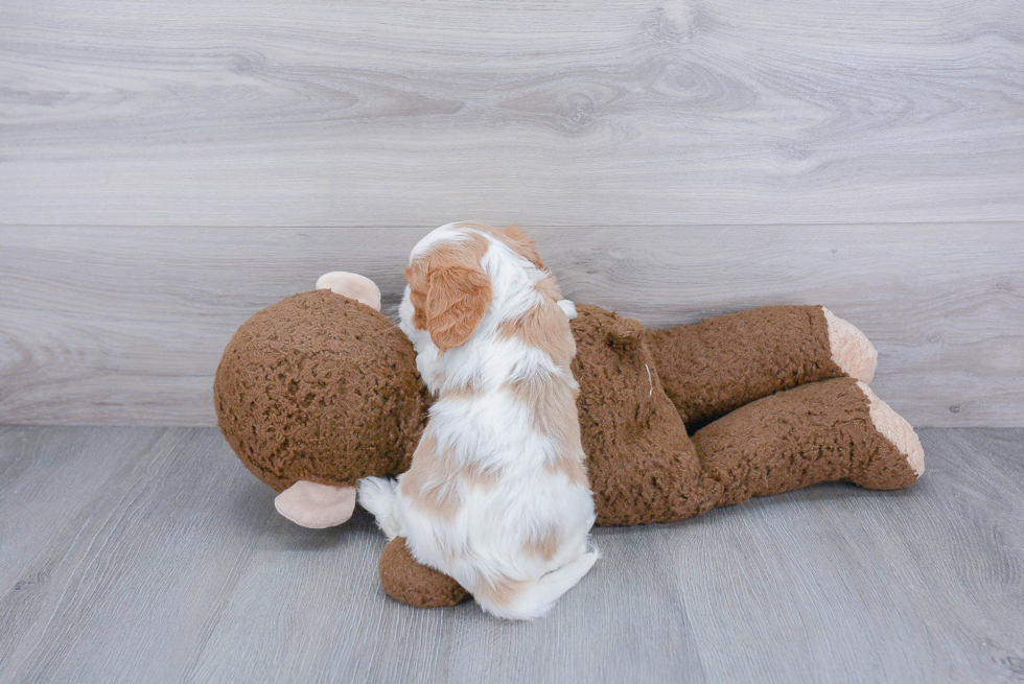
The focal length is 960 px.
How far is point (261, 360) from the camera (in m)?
0.634
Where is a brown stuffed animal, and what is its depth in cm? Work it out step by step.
Position in the image: (632, 409)
Endpoints: (219, 409), (909, 425)
Size in the image = sqrt((909 - 219)^2 + (425 - 409)^2) = 690 px
True size: about 48.4 cm
Depth = focal length * true size / size in the image = 960 * 48.4 / 690 = 67.3 cm
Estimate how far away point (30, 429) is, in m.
0.822
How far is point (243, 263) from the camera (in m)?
0.757
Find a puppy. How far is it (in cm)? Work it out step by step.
Position in the image: (493, 426)
Endpoints: (478, 226), (506, 617)
Size in the image = sqrt((506 - 478)^2 + (617 - 226)^2) = 392 px
True size: about 24.6 cm
Depth = focal length * true size / size in the image = 960 * 24.6 / 392 = 60.2 cm
